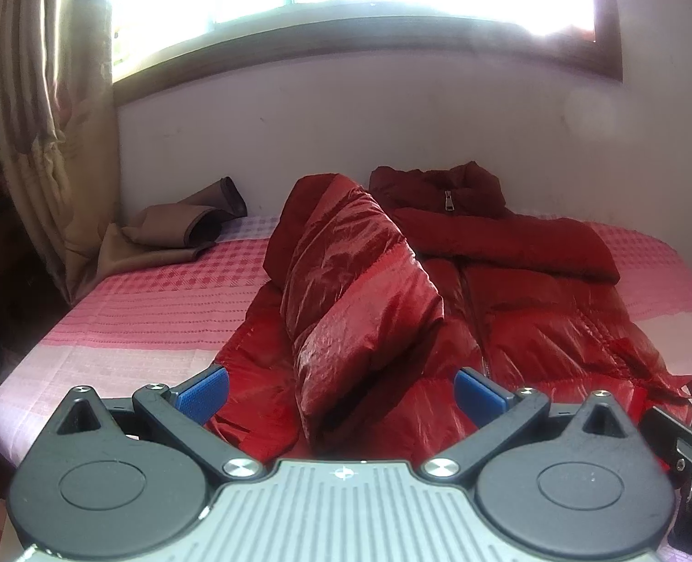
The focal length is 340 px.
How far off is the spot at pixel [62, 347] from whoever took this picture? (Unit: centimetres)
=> 38.2 cm.
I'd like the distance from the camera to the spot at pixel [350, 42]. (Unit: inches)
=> 21.9 in.
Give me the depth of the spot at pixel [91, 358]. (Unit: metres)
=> 0.364 m.
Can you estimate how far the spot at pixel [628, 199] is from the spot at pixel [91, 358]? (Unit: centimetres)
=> 109.0 cm.
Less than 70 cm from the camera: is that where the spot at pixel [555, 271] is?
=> Yes.
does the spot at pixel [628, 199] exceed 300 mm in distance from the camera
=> Yes.
